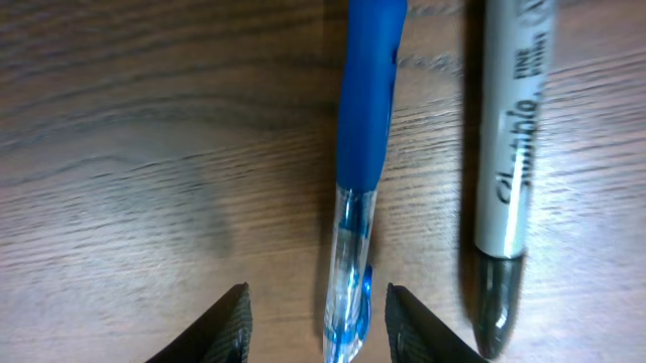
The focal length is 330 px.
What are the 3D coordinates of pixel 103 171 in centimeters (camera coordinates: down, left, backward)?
(-0.2, 6.4, -9.6)

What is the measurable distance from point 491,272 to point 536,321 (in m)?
0.044

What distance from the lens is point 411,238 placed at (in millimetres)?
99

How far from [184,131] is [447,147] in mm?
69

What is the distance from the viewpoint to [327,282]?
0.111m

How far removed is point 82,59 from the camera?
0.079 meters

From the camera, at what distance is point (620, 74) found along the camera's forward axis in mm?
72

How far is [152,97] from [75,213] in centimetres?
5.3

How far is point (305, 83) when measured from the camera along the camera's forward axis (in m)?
0.078

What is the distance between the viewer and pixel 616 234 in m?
0.092

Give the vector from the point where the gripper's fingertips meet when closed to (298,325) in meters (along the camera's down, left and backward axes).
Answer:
(0.020, 0.008, -0.029)

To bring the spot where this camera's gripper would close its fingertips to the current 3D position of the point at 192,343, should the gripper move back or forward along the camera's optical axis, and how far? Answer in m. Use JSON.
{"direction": "back", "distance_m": 0.034}

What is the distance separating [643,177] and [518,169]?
0.041 metres

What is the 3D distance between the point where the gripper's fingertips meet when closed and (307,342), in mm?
45

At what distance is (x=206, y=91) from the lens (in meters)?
0.081

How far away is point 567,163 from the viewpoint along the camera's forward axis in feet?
0.272

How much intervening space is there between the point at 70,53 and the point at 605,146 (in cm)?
13.3

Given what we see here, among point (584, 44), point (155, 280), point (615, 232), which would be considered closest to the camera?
point (584, 44)

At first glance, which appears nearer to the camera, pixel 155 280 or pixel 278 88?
pixel 278 88

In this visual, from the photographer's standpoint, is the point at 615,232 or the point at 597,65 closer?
the point at 597,65

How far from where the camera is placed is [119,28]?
0.075 metres

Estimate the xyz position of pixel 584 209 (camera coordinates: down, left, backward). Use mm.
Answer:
(8, -73, -89)

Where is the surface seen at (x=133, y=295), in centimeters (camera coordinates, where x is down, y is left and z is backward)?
(4.4, 7.1, -12.3)

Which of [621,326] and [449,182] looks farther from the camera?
[621,326]

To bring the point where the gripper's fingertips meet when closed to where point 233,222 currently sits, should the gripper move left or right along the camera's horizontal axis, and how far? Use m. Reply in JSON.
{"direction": "left", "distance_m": 0.026}

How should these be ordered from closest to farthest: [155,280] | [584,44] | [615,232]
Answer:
[584,44], [615,232], [155,280]

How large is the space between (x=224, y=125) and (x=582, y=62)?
84 mm
